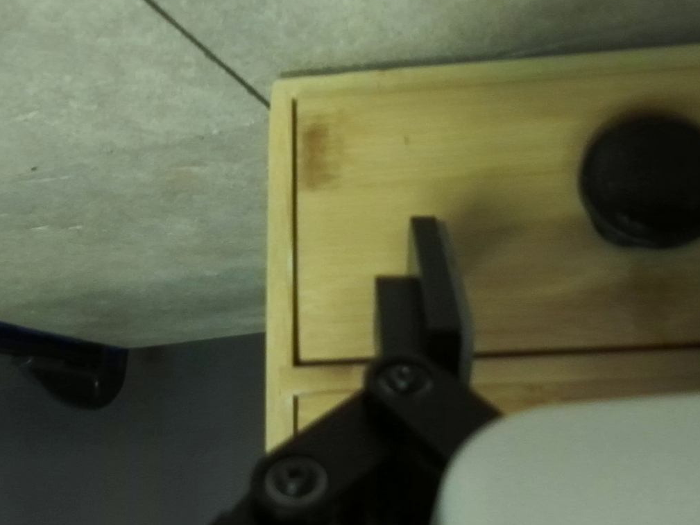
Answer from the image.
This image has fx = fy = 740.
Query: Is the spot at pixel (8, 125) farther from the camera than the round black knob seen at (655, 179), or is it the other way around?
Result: the spot at pixel (8, 125)
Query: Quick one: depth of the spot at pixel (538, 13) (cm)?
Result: approx. 17.6 cm
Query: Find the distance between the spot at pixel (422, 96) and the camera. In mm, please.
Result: approx. 191 mm
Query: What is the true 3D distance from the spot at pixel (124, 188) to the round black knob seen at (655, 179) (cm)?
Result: approx. 18.7 cm
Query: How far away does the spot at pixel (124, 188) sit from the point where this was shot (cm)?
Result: approx. 27.5 cm
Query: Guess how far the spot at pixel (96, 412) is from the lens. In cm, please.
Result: approx. 63.7 cm
